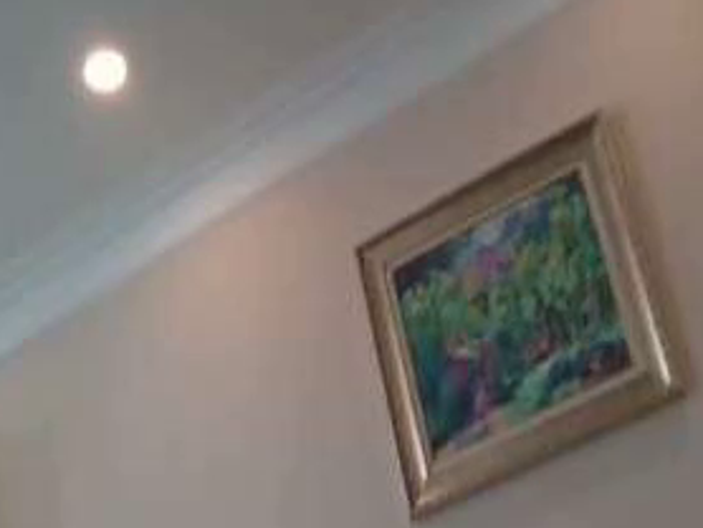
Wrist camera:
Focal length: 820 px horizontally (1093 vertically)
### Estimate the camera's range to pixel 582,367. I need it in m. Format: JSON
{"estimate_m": 2.199}

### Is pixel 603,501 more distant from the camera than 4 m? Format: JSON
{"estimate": false}

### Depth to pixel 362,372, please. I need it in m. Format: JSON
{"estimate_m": 2.481}

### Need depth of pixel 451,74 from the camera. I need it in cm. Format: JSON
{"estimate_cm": 256.2}

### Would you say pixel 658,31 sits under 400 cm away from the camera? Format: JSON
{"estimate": true}

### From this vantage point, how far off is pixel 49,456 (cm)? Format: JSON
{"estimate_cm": 296.5}

